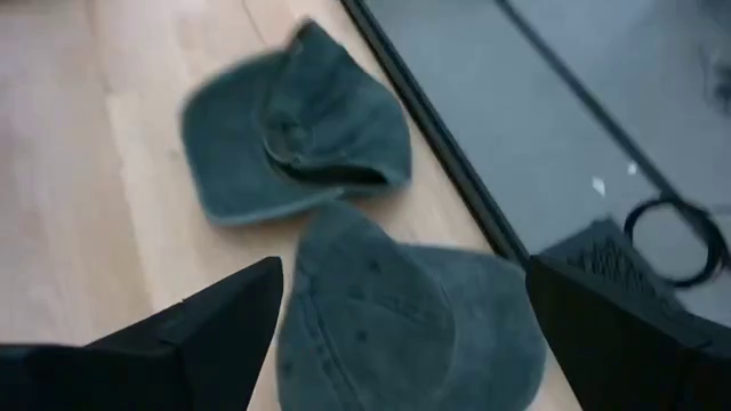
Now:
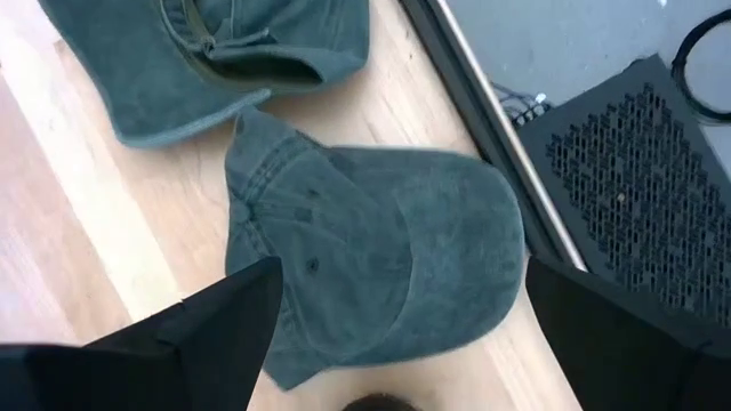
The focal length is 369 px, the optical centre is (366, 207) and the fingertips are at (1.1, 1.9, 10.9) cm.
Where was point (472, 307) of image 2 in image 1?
[507, 378]
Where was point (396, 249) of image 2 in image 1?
[442, 318]
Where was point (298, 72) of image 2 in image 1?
[366, 179]
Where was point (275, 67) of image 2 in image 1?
[346, 176]
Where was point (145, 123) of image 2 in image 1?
[230, 208]
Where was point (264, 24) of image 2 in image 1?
[339, 149]
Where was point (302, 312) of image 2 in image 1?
[353, 378]
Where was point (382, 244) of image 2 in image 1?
[430, 312]
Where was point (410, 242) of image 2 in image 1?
[453, 314]
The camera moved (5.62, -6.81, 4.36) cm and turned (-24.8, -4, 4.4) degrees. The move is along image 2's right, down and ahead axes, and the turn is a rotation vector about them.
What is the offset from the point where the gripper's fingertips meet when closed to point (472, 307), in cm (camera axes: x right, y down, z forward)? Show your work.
In image 1: (507, 378)
Lens distortion: small
With the camera's turn undone = (507, 378) rotated by (24.8, 4, -4.4) degrees = (530, 198)
Parallax in y = 198 − 307 = -109 px
Pixels from centre = 198 − 207 = -9 px
Depth = (focal length × move down − pixels from centre × move ahead) / parallax = (369 × (-6.81) − (-9) × 4.36) / (-109) = (-2512.89 − (-39.24)) / (-109) = -2473.65 / (-109) = 22.7 cm
Right of the camera = (x − centre x) × depth / focal length = (472 − 366) × 22.7 / 369 = 6.5 cm
Down from the camera = (y − centre y) × depth / focal length = (307 − 207) × 22.7 / 369 = 6.2 cm
Offset = (right, down, depth) − fingertips = (6.5, 6.2, 22.7) − (1.1, 1.9, 10.9) = (5.4, 4.3, 11.8) cm
Would closing now pinch that exact spot? no
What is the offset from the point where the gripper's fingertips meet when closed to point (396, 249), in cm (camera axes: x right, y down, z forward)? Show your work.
In image 1: (442, 318)
Lens distortion: small
With the camera's turn undone = (442, 318) rotated by (24.8, 4, -4.4) degrees = (469, 148)
Parallax in y = 148 − 249 = -101 px
Pixels from centre = 148 − 207 = -59 px
Depth = (focal length × move down − pixels from centre × move ahead) / parallax = (369 × (-6.81) − (-59) × 4.36) / (-101) = (-2512.89 − (-257.24)) / (-101) = -2255.65 / (-101) = 22.3 cm
Right of the camera = (x − centre x) × depth / focal length = (396 − 366) × 22.3 / 369 = 1.8 cm
Down from the camera = (y − centre y) × depth / focal length = (249 − 207) × 22.3 / 369 = 2.5 cm
Offset = (right, down, depth) − fingertips = (1.8, 2.5, 22.3) − (1.1, 1.9, 10.9) = (0.7, 0.6, 11.4) cm
Would closing now pinch that exact spot? no
